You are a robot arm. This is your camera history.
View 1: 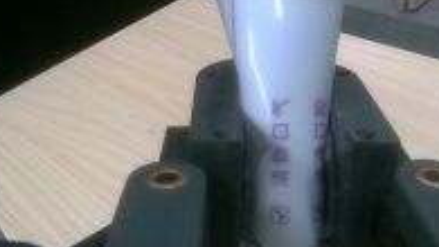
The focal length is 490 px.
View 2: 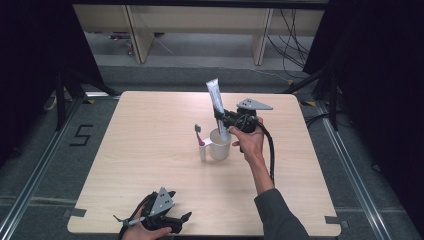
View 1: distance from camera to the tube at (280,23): 76 mm
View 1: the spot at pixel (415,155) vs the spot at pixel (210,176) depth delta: 257 mm
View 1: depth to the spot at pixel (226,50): 485 mm
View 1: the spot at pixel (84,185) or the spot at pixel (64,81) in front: The spot at pixel (84,185)
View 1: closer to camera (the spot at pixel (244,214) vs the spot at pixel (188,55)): The spot at pixel (244,214)
